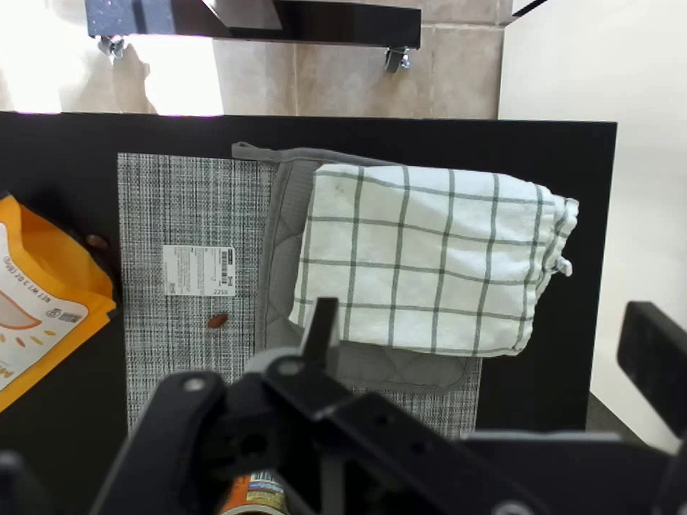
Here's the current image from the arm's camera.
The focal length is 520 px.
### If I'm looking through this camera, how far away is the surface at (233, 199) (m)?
Approximately 0.460 meters.

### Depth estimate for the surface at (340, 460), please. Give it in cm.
About 9.4 centimeters from the camera.

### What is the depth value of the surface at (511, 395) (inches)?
The depth is 20.2 inches.

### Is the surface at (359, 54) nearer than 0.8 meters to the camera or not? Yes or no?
no

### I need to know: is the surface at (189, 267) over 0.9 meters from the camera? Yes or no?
no

